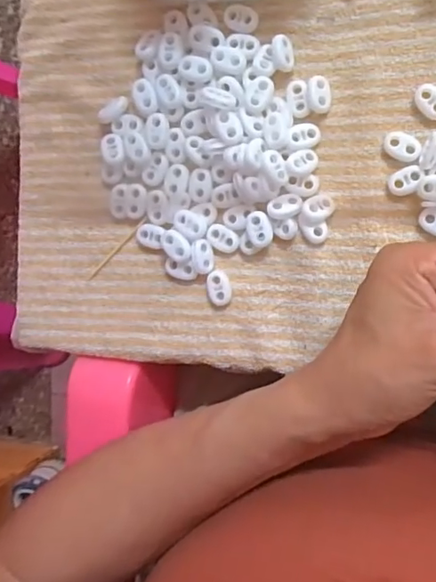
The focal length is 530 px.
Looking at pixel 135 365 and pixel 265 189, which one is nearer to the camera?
pixel 265 189

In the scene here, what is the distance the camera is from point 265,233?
0.32m

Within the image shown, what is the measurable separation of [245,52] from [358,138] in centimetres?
8.7

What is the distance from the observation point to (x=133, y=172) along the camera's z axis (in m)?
0.35

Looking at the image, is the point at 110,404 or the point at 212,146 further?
the point at 110,404

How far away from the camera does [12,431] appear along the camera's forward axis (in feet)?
3.29

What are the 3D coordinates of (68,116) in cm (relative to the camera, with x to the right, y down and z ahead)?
(-10.0, -12.0, 37.0)

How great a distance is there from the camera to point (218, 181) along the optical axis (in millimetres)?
334

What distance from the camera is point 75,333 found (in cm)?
37.8

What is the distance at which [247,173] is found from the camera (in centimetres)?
31.9

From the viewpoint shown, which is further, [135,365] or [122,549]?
[135,365]

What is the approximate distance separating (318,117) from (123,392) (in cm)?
22.3

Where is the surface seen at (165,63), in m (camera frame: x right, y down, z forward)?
(-0.032, -0.143, 0.332)

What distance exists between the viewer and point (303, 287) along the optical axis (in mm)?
323

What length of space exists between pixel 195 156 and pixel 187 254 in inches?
2.44

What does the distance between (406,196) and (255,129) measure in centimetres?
10.0

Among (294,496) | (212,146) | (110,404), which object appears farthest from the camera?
(110,404)

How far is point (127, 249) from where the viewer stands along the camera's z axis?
36.1 centimetres

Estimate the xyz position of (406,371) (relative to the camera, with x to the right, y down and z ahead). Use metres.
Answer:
(0.084, 0.036, 0.227)

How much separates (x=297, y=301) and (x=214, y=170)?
98 millimetres

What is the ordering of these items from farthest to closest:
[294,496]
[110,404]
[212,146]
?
[110,404]
[212,146]
[294,496]

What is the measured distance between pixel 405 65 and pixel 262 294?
0.539 ft

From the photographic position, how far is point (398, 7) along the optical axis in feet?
0.97
